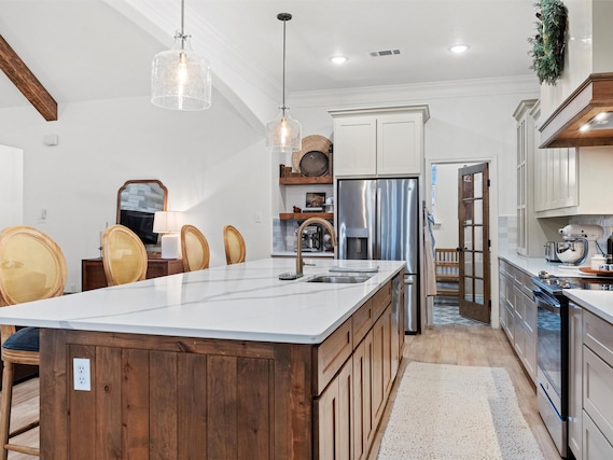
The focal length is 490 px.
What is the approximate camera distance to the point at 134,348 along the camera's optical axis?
5.05ft

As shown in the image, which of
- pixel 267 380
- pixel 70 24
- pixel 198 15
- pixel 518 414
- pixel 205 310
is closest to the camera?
pixel 267 380

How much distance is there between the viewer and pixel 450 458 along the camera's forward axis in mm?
2503

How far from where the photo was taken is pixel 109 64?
543 cm

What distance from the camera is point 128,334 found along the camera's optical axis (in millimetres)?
1539

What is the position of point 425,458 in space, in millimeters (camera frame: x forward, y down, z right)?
(2506, 1173, 608)

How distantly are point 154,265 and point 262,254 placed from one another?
124 cm

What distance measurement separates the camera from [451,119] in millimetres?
5701

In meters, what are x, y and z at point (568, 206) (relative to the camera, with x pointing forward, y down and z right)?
(3.60, -0.17, 1.92)

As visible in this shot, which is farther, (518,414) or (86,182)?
(86,182)

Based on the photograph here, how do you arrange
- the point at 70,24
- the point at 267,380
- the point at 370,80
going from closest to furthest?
the point at 267,380 < the point at 70,24 < the point at 370,80

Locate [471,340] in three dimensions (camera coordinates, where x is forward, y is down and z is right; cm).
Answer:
(502, 114, 169)

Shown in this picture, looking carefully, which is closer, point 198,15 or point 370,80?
point 198,15

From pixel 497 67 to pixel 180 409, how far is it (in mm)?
4893

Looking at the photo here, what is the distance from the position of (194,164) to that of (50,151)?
204 centimetres

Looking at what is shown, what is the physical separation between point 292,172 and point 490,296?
2.77m

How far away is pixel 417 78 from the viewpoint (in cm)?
552

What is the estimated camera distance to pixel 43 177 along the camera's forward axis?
6383 mm

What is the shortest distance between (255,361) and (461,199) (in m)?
5.36

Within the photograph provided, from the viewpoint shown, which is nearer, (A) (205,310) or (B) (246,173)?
(A) (205,310)

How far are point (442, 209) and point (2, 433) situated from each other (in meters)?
7.35

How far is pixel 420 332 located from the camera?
5.31 meters

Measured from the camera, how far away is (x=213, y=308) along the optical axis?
1740 millimetres
